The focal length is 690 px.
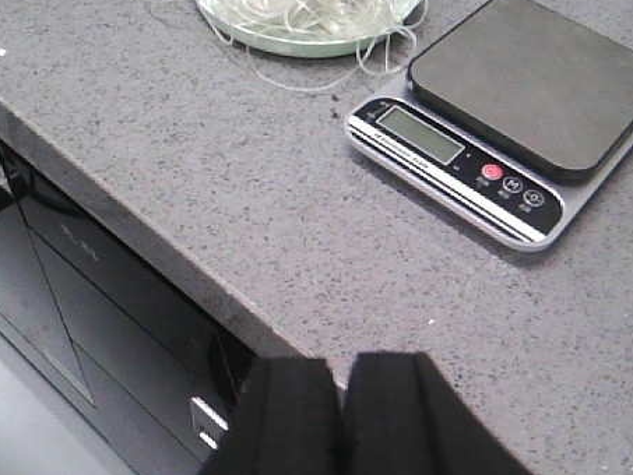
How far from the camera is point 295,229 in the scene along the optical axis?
401 mm

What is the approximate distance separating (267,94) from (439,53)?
119mm

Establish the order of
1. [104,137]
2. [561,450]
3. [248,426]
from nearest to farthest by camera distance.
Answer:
[248,426]
[561,450]
[104,137]

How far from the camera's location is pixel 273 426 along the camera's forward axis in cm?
9.2

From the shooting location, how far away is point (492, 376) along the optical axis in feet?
1.165

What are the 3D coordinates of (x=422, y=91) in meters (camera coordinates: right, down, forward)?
(0.068, -0.093, 0.436)

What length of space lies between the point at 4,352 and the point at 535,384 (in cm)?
116.8

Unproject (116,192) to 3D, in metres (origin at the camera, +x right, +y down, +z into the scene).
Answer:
(-0.117, -0.027, 0.406)

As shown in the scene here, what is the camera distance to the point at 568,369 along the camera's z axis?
0.361 metres

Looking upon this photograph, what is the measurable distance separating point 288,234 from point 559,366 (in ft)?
0.537

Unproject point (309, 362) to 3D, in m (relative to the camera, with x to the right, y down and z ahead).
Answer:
(-0.001, 0.020, 0.109)

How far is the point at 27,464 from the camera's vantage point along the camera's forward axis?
1171mm

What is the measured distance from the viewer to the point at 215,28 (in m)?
0.500

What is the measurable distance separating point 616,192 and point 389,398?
39.5 centimetres

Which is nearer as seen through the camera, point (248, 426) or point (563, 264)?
point (248, 426)

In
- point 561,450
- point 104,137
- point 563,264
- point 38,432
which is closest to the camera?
point 561,450

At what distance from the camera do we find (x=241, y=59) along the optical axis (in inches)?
19.32

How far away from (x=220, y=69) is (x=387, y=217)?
0.168m

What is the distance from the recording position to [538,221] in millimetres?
393

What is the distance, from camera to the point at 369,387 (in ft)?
0.329

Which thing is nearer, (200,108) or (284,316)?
(284,316)

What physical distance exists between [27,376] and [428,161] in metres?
1.076

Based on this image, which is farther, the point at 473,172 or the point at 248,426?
the point at 473,172
